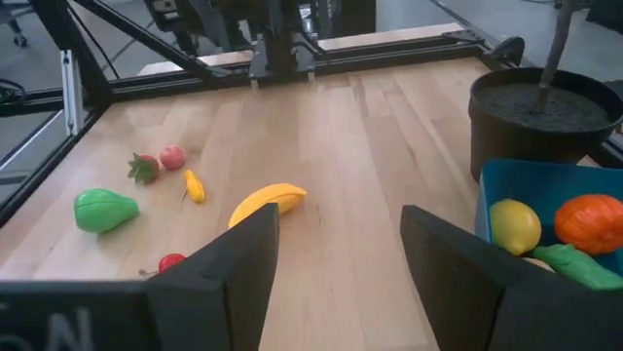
Is the dark pot at pixel x=540, y=116 left or right of the robot hand?
Right.
Would the gripper have to move left or right to meet the tupperware at pixel x=506, y=185?
Right.
Tool tip moves 9 centimeters along its heading. Still short of the tupperware at pixel x=506, y=185 afterwards? Write 1 for yes and 0 for no.
1
How far should I advance the hand so its fingertips are level with the dark pot at pixel x=540, y=116? A rough figure will do.
20 centimeters.
